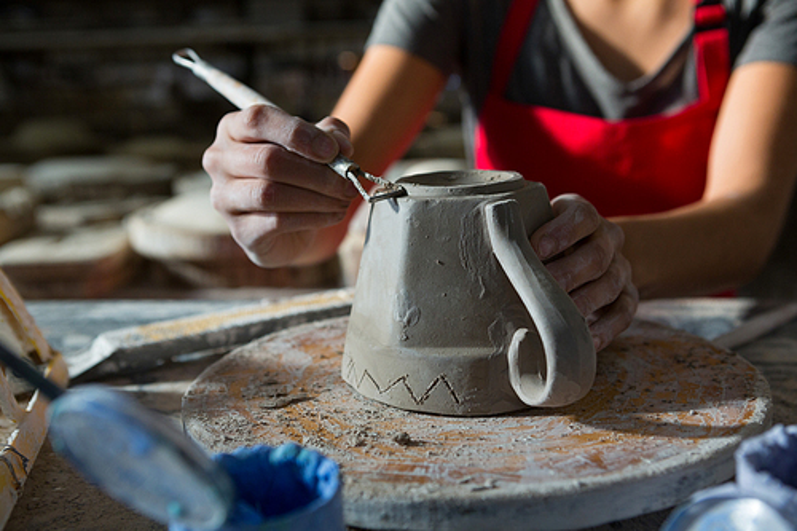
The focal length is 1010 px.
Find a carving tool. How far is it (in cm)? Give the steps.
Pixel: (259, 99)
Edge pixels: (176, 51), (397, 196)
Size in pixels = sqrt((397 - 176)^2 + (196 - 51)^2) = 264 px
True size ≈ 12.5 cm
Distance from the camera = focal length * true size / size in pixels = 1010 * 12.5 / 264 = 47.8 cm
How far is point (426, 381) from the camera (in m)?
0.39
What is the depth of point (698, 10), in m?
0.62
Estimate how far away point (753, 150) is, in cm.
58.7
